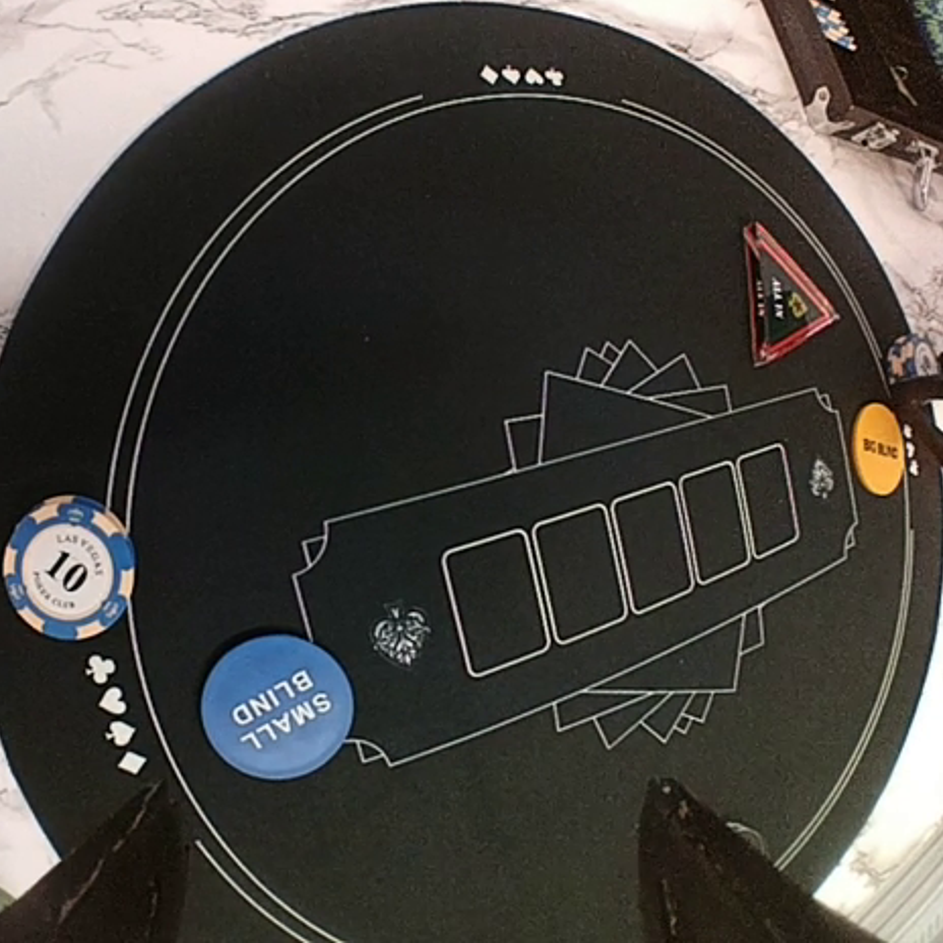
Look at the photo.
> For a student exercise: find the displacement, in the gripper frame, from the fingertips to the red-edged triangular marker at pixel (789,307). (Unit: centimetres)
right 18.3, up 3.8, forward 23.1
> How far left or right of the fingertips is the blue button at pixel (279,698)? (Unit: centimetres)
left 4.0
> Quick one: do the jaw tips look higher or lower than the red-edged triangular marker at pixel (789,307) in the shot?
lower
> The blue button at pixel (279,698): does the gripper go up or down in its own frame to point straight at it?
down
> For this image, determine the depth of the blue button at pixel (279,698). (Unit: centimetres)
20.7
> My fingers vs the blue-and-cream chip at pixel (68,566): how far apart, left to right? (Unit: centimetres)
left 9.8
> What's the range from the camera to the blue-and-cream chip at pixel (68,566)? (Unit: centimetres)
18.2
